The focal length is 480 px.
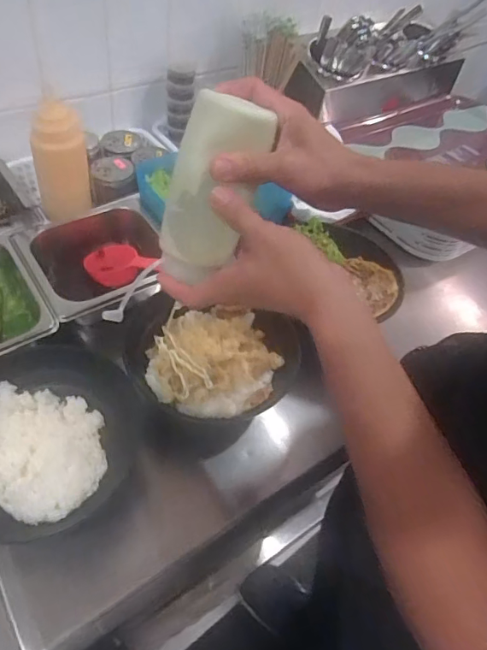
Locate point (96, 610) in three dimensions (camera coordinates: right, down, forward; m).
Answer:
(-0.124, 0.239, 0.416)

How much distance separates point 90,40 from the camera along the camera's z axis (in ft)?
2.222

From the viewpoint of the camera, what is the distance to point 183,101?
2.470 feet

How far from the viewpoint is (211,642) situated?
1.045 meters

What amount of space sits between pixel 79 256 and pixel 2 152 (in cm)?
22.6

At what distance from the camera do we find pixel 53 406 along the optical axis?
18.86 inches

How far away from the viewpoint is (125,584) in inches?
16.89

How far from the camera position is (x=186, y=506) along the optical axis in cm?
48.6

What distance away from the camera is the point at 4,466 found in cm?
43.4

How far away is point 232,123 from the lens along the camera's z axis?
1.194ft

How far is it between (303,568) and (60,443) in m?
0.869

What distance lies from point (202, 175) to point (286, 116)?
3.36 inches

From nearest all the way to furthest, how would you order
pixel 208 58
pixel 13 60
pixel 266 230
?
1. pixel 266 230
2. pixel 13 60
3. pixel 208 58

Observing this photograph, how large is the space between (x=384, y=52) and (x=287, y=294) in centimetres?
68.4

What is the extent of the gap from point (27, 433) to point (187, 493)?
0.167 meters

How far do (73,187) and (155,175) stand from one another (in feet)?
0.373

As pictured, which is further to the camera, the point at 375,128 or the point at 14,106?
the point at 375,128

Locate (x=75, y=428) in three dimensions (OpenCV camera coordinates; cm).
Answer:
(-16.5, 10.1, 47.1)

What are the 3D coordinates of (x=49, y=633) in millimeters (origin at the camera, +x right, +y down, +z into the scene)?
(-157, 247, 397)

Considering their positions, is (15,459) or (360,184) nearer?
(360,184)

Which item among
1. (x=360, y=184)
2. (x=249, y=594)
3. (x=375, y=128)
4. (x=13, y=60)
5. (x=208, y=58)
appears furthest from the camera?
(x=249, y=594)

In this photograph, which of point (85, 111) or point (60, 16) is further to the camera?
point (85, 111)

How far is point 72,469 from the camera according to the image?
0.433 metres
